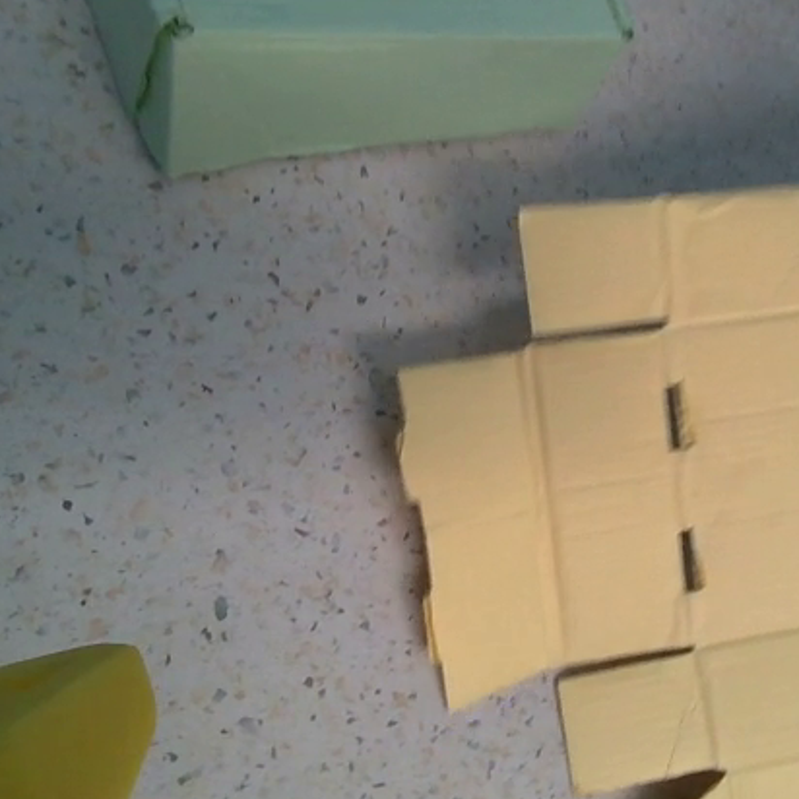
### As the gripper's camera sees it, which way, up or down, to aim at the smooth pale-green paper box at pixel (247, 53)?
up

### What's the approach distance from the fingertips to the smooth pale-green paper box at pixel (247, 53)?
11.9 cm

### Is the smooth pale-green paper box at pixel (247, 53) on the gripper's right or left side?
left

